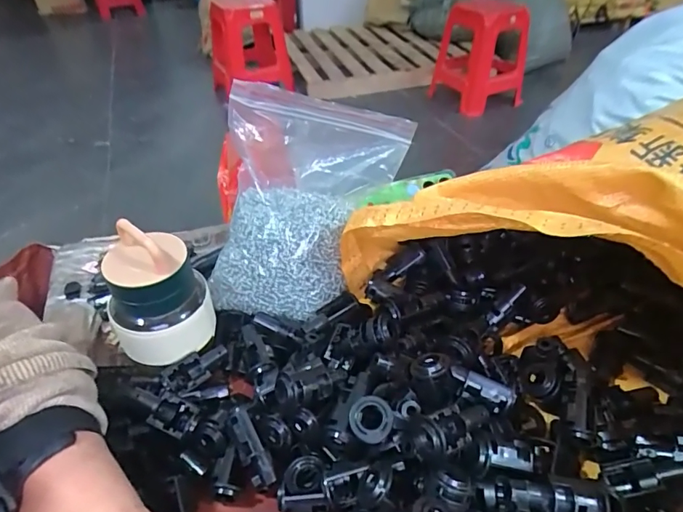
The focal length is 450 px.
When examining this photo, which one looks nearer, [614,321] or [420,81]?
[614,321]

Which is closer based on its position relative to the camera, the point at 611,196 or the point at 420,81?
the point at 611,196

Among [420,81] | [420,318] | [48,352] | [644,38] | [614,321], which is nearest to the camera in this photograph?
[48,352]

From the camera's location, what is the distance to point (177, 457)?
315mm

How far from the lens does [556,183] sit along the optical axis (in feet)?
0.95

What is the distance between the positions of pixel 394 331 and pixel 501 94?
7.510ft

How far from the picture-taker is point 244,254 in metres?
0.39

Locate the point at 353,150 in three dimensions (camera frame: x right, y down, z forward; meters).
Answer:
(0.011, -0.099, 0.422)

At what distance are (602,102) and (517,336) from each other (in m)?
0.62

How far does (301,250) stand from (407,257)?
10.1cm

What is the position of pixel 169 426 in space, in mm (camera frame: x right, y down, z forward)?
(-122, 121, 317)

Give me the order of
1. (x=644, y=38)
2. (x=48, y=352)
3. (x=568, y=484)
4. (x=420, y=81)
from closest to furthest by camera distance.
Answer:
(x=568, y=484) < (x=48, y=352) < (x=644, y=38) < (x=420, y=81)

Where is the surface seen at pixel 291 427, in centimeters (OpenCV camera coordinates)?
(-3.5, 11.9, 31.1)

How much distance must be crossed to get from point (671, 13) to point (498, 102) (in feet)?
5.41

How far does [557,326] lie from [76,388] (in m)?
0.40

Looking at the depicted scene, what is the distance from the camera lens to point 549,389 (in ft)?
1.10

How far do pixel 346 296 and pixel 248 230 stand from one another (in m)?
0.10

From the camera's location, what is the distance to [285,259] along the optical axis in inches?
14.85

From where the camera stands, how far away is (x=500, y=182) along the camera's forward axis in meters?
0.31

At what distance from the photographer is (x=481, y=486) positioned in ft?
0.86

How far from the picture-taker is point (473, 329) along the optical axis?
344 mm

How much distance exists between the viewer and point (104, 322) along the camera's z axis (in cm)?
41.6

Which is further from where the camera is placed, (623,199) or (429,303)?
(429,303)
